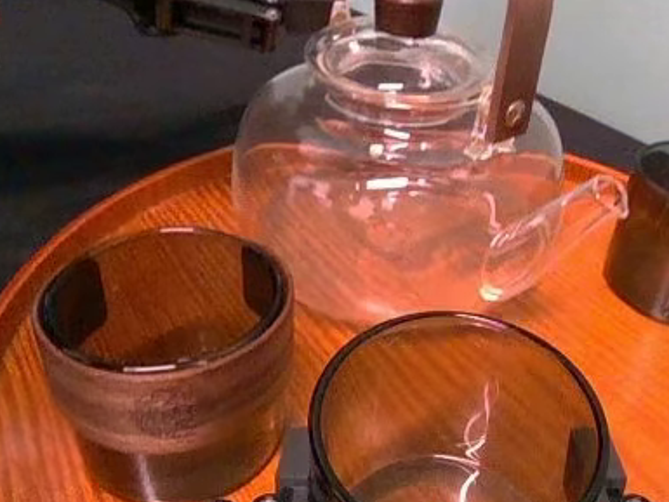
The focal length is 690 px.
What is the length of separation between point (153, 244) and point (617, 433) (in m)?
0.17

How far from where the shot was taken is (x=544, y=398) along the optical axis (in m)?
0.17

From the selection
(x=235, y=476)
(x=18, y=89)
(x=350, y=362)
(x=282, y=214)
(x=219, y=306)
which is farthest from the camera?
(x=18, y=89)

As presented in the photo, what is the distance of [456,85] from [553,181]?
0.181ft

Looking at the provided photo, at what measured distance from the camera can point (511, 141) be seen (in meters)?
0.25

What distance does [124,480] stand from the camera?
20.5 cm

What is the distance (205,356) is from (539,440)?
90mm

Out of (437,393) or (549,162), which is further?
(549,162)

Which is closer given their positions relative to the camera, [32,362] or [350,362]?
[350,362]

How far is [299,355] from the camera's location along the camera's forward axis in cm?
26.7

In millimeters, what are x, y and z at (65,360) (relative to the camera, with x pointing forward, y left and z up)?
(182, 67, -28)

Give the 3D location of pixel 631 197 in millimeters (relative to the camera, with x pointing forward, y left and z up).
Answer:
(281, -128, 23)

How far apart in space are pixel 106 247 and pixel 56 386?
0.05m

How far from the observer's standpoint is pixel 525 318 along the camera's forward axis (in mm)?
284

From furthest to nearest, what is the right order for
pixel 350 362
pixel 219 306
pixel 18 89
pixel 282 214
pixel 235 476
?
pixel 18 89
pixel 282 214
pixel 219 306
pixel 235 476
pixel 350 362

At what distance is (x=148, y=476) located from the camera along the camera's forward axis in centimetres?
20.1

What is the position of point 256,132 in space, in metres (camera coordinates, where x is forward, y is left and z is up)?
(0.282, 0.031, 0.048)

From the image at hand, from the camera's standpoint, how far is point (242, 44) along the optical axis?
0.28 meters

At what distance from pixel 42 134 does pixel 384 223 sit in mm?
261

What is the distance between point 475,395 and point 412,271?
0.07 metres

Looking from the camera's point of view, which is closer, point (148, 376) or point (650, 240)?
point (148, 376)

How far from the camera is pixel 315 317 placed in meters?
0.28

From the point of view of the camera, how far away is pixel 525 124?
0.785 ft
